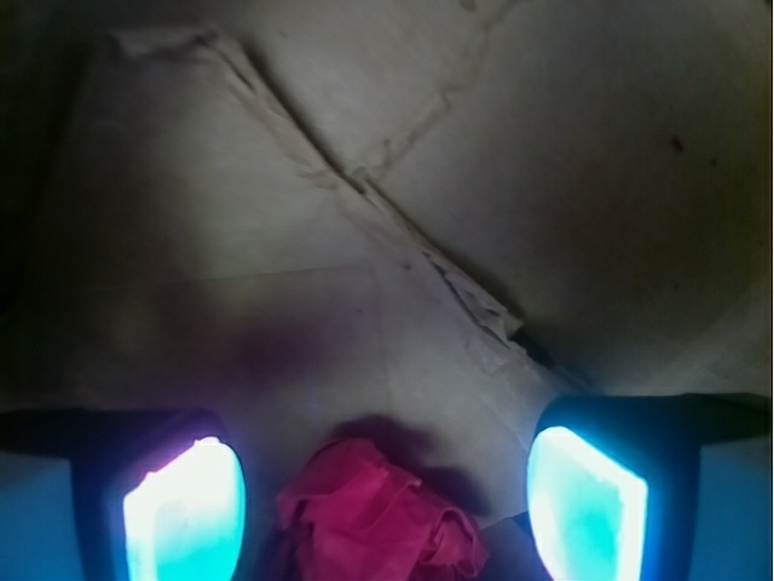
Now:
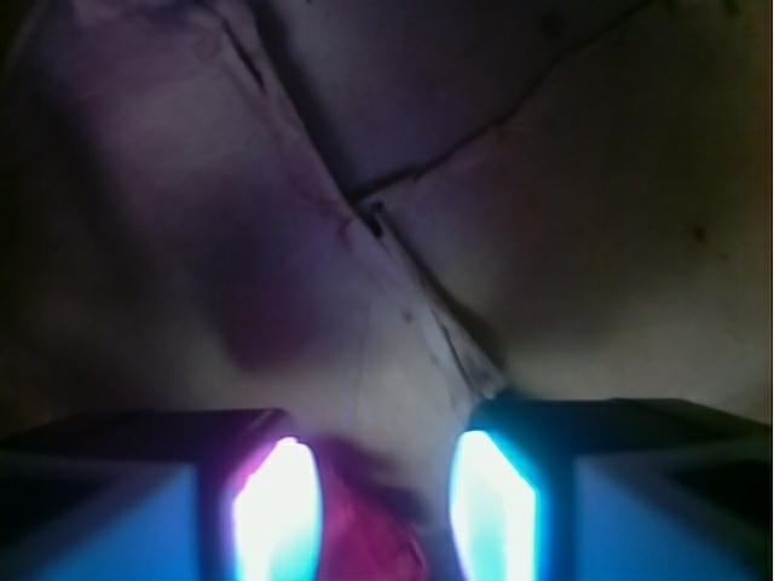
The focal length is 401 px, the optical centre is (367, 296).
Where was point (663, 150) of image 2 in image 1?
[603, 69]
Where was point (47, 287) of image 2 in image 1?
[119, 290]
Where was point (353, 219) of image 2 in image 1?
[341, 183]
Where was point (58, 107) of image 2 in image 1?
[119, 141]
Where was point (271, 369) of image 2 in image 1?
[301, 343]
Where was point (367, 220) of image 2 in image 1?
[352, 183]
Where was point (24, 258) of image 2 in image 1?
[101, 268]
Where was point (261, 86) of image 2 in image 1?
[256, 94]
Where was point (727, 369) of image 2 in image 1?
[770, 287]
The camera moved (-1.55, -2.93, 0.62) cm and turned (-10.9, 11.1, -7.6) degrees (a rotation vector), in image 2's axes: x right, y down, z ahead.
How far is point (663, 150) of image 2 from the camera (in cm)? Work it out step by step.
Match in image 1: (603, 69)
Lens distortion: too large to triangulate
Estimated depth ≈ 7.3 cm
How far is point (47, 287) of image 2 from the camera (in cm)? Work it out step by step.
Match in image 1: (119, 290)
Lens distortion: too large to triangulate
Estimated depth ≈ 8.5 cm
